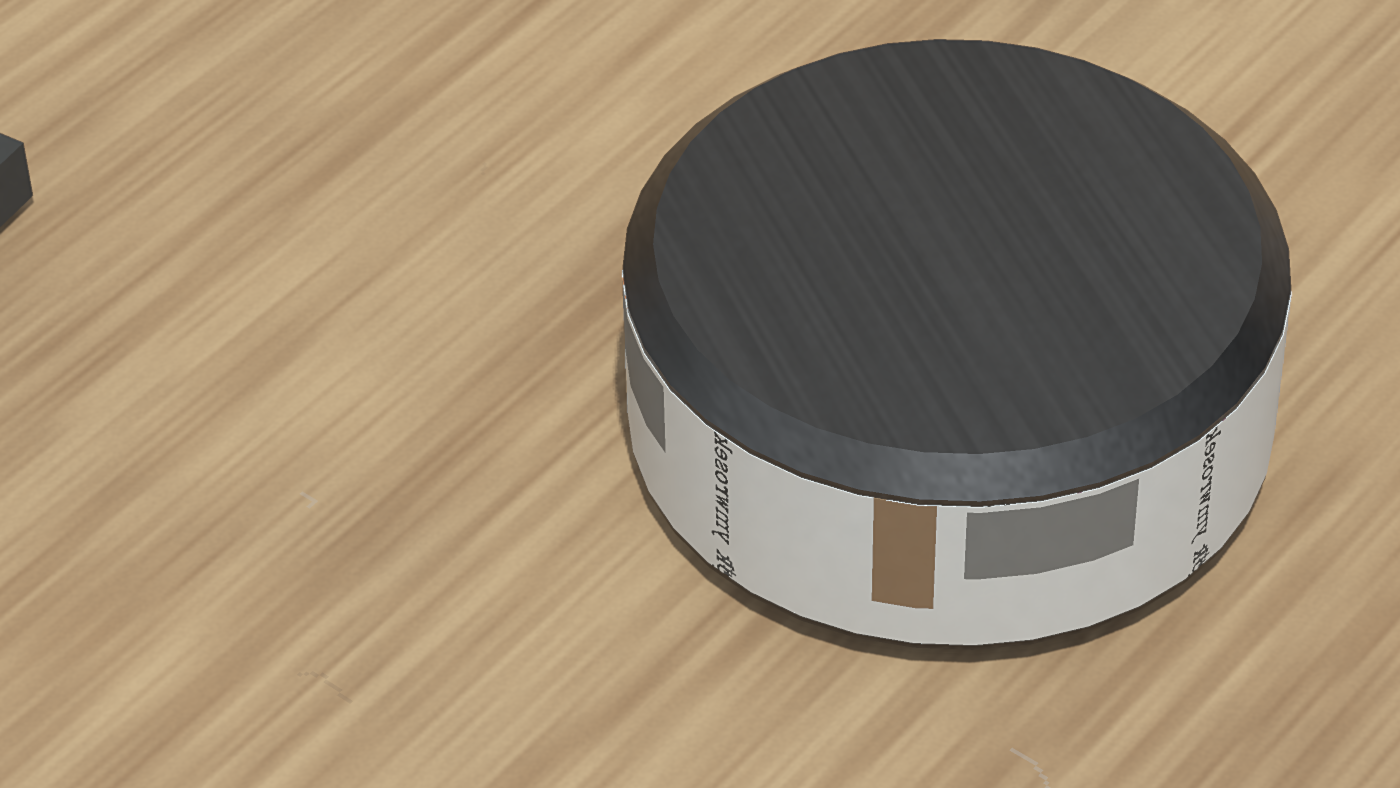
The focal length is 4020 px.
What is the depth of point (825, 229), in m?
0.511
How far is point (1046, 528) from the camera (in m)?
0.487
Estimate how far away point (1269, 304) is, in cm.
50.2
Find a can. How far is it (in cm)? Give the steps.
Location: (954, 342)
Opposite edges: (624, 334), (1283, 354)
Apparent span = √((1283 - 624)² + (354 - 334)²) = 659 px
True span ≈ 8.2 cm
Depth = focal length · true span / apparent span = 4020 · 8.2 / 659 = 50.0 cm
